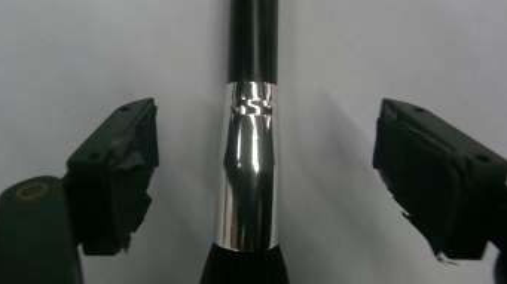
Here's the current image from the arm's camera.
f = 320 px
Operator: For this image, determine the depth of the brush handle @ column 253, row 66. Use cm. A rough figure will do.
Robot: 10 centimetres
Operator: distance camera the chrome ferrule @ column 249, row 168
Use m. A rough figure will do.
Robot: 0.10 metres
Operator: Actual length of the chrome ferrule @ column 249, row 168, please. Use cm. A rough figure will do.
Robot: 5 centimetres
